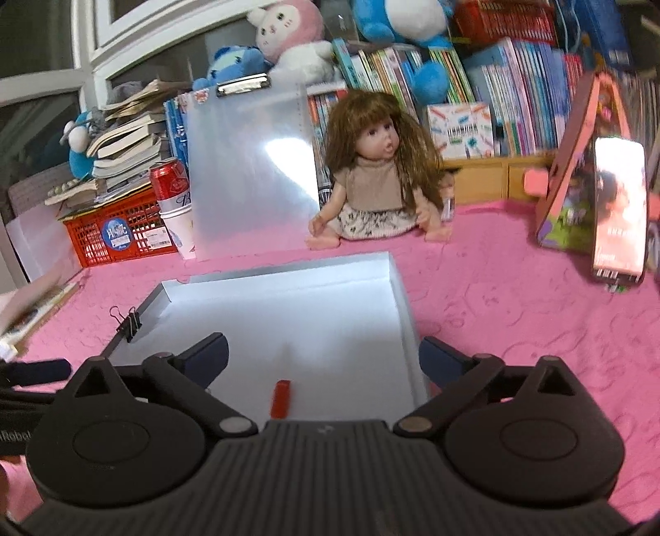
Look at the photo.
Distance, point 220,481 to point 194,278 (cm)?
36.5
Which is further off, point 267,205 or point 392,297?
point 267,205
Point 81,252 vs point 465,91: is the first one nearer the camera?
Nope
Distance of point 267,205 relative to point 81,252 (cm)?
56.3
Work out how far point 392,297 is from point 465,91. [cm]
43.8
From the camera's viewpoint, is point 220,481 closer in than point 194,278?
Yep
Distance of point 583,261 from the lens (cm)?
29.3
